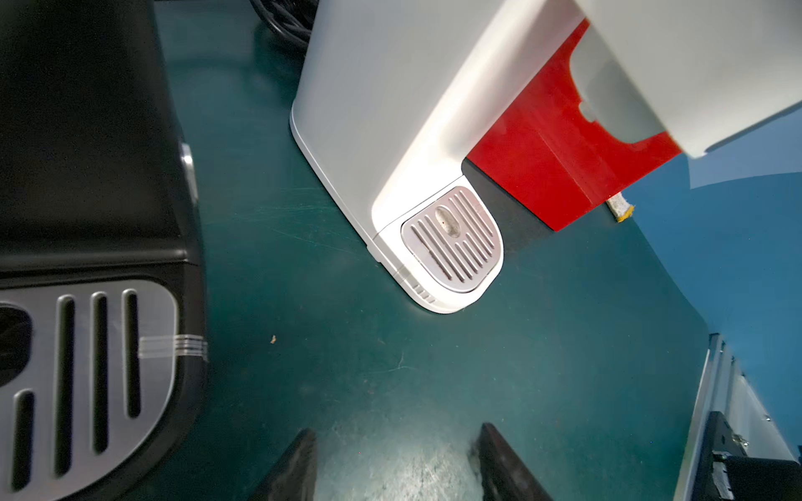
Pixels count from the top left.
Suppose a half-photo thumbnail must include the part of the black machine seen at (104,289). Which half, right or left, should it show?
left
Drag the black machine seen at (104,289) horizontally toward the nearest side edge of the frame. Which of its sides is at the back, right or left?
right
